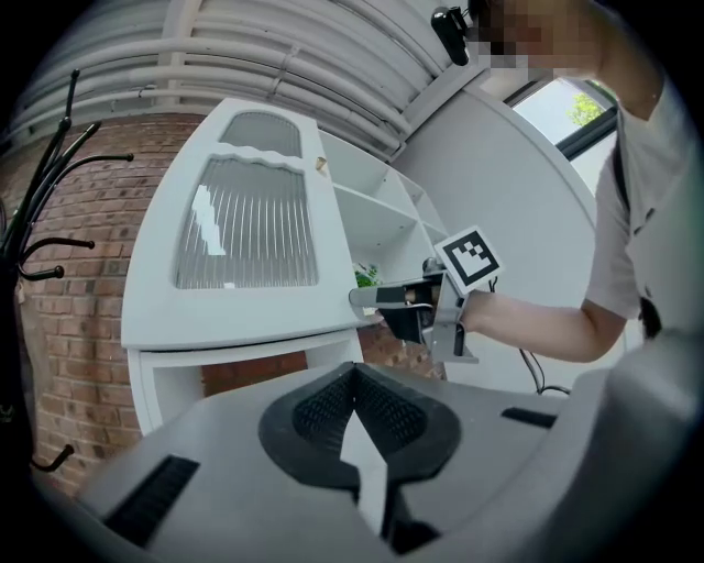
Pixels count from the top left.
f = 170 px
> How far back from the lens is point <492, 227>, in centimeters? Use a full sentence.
From the lens, point <492, 227> is about 81.9 centimetres away.
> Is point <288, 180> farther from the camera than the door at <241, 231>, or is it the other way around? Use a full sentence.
Between point <288, 180> and the door at <241, 231>, the greater distance from the camera belongs to point <288, 180>.
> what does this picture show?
it shows a person using a hand-held gripper at an open white cabinet with a ribbed glass door, seen through a wide fisheye view.
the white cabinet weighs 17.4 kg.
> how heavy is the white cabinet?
the white cabinet weighs 17.4 kg.
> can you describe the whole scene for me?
a white cabinet with a ribbed glass door stands by a brick wall, with the door swung open and some shelves visible inside. a person in a light short-sleeved top is on the right, holding a gripper device with a black and white square marker on it. there's a black coat rack on the left, white pipes overhead, and the camera's own dark gripper tips at the bottom.
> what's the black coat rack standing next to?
the brick wall
